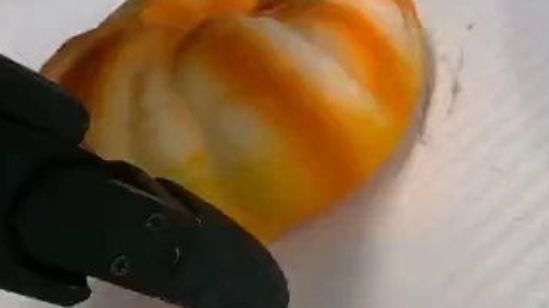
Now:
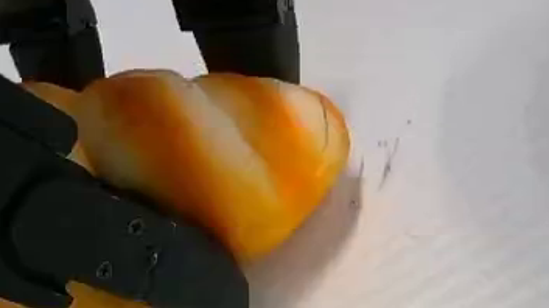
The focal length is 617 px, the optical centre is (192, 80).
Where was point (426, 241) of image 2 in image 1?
[510, 173]
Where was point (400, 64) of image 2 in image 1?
out of view
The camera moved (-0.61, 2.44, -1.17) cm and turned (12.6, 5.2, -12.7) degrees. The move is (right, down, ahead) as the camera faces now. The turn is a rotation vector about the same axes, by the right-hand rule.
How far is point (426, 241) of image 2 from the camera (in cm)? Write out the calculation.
Same point in image 1: (510, 173)
Lens distortion: small
With the camera's turn undone = (510, 173) rotated by (-12.6, -5.2, 12.7) degrees = (418, 377)
Parallax in y = 377 − 241 = 136 px
Pixels from centre = 377 − 80 = 297 px
Depth = (focal length × move down − pixels from centre × move ahead) / parallax = (617 × 2.44 − 297 × (-1.17)) / 136 = (1505.48 − (-347.49)) / 136 = 1852.97 / 136 = 13.6 cm
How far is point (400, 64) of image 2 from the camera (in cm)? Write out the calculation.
Same point in image 1: out of view, so can't triangulate
Depth ≈ 20.5 cm
